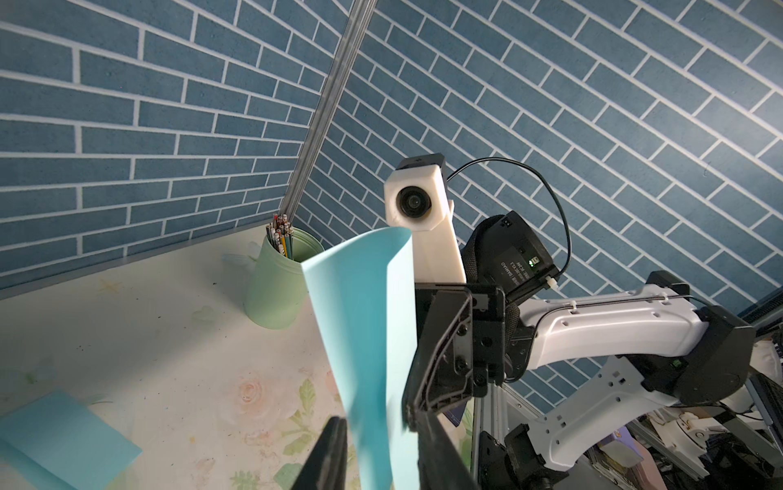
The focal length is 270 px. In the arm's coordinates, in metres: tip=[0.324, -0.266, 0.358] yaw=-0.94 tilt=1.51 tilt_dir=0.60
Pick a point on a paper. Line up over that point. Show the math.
Paper: at (61, 446)
Where the gripper would land: (361, 442)
Gap right in the image ≈ -0.197 m
Gap up in the image ≈ 0.097 m
Image right, in the arm's axes = (cos(yaw), sin(yaw)) = (cos(-0.94), sin(-0.94)) = (0.590, -0.808)
Image up, in the arm's axes = (-sin(yaw), cos(yaw)) = (0.808, 0.590)
Move = gap right × image right + gap up × image up = -0.197 × (0.590, -0.808) + 0.097 × (0.808, 0.590) = (-0.038, 0.216) m
Target = tip + move = (0.324, -0.266) + (-0.038, 0.216) = (0.286, -0.050) m
Distance to move = √((-0.038)² + 0.216²) = 0.219 m
Lined up to begin with (within 0.02 m)? 0.219 ≥ 0.02, so no
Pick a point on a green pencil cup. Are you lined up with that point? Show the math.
Green pencil cup: at (275, 295)
Where the gripper would land: (361, 442)
Gap right in the image ≈ -0.068 m
Gap up in the image ≈ 0.329 m
Image right, in the arm's axes = (cos(yaw), sin(yaw)) = (cos(-0.94), sin(-0.94)) = (0.590, -0.808)
Image up, in the arm's axes = (-sin(yaw), cos(yaw)) = (0.808, 0.590)
Move = gap right × image right + gap up × image up = -0.068 × (0.590, -0.808) + 0.329 × (0.808, 0.590) = (0.226, 0.249) m
Target = tip + move = (0.324, -0.266) + (0.226, 0.249) = (0.550, -0.017) m
Distance to move = √(0.226² + 0.249²) = 0.336 m
Lined up (within 0.02 m)? 0.336 ≥ 0.02, so no
